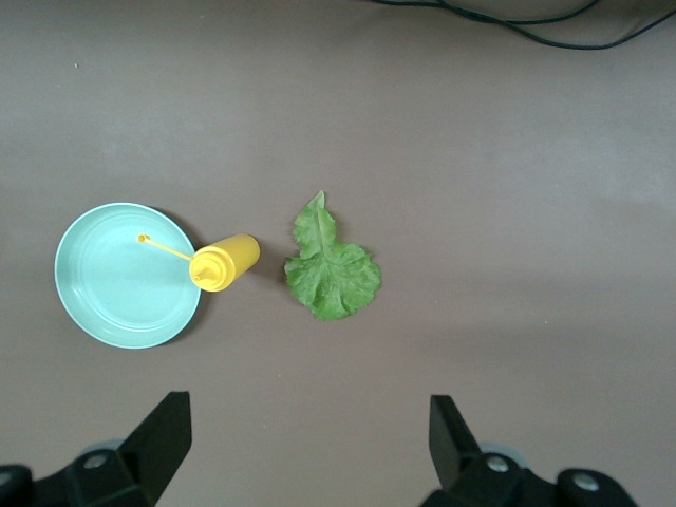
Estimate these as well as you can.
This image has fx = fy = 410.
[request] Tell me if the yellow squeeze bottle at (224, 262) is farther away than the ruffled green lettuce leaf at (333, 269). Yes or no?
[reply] no
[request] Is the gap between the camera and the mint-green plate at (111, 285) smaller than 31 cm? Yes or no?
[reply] no
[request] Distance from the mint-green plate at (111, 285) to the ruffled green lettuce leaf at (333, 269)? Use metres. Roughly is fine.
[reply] 0.31 m
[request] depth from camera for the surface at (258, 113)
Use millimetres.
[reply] 533 mm
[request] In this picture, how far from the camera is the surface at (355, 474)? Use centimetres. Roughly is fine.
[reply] 60 cm
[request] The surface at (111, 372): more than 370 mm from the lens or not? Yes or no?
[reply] yes
